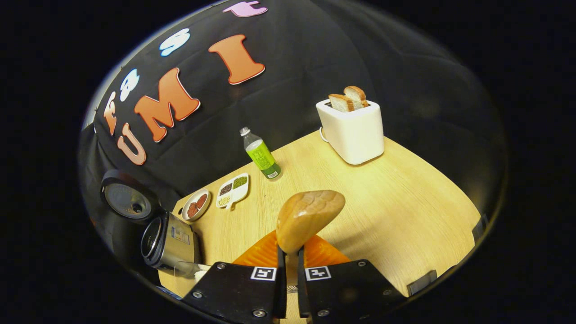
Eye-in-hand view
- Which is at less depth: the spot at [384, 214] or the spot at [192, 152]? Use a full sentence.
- Between the spot at [384, 214] and the spot at [192, 152], the lens is nearest to the spot at [384, 214].
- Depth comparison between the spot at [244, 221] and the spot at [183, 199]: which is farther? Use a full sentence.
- For the spot at [244, 221] versus the spot at [183, 199], the deeper object is the spot at [183, 199].
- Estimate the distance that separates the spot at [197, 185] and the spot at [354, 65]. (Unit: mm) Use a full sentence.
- A straight line from the spot at [197, 185] to the spot at [354, 65] would be 1132 mm long.
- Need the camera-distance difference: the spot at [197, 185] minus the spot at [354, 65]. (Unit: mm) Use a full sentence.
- Relative to the spot at [354, 65], the spot at [197, 185] is further back by 257 mm.
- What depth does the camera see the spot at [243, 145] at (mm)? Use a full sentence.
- The camera is separated from the spot at [243, 145] by 654 mm.
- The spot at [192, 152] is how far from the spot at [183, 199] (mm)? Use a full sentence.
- The estimated distance from the spot at [192, 152] to the spot at [183, 199] is 373 mm.
